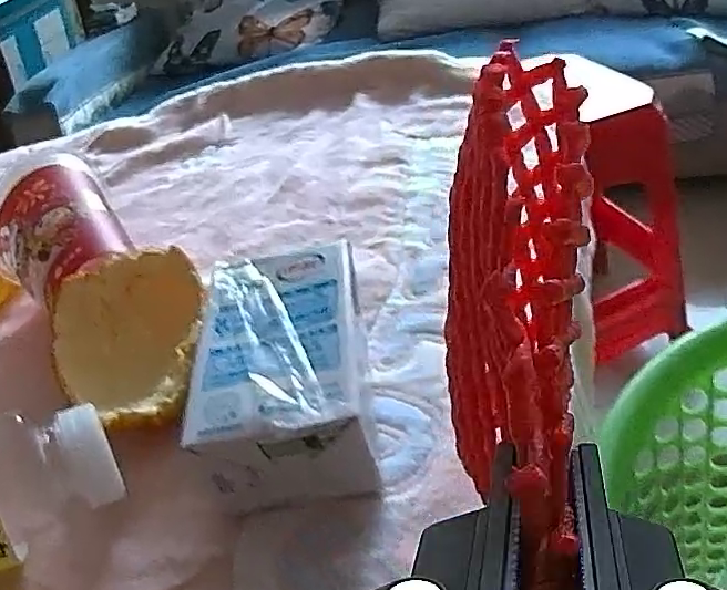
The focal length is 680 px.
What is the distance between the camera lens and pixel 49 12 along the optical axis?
3.393 metres

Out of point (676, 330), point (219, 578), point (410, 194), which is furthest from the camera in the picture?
point (676, 330)

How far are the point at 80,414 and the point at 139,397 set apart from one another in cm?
5.1

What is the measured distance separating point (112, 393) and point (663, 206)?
854 mm

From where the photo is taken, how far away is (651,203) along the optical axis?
3.040 feet

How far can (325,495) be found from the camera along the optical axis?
0.789ft

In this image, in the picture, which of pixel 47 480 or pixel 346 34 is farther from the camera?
pixel 346 34

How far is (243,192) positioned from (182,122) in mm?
188

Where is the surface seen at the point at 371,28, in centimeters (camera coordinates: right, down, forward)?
(-0.4, -75.3, 185.3)

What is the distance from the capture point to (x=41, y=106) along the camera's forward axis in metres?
1.577

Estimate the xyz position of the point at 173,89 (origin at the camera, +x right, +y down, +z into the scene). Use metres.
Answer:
(-0.553, -0.558, 1.808)

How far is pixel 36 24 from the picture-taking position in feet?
10.765

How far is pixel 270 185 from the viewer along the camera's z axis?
0.456 metres

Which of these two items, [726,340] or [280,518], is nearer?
[280,518]

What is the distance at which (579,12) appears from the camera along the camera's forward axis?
5.562 feet

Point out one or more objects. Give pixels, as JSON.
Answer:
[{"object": "red stool", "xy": [628, 209]}, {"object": "red foam fruit net", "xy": [523, 265]}]

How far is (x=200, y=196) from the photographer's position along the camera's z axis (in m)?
0.470
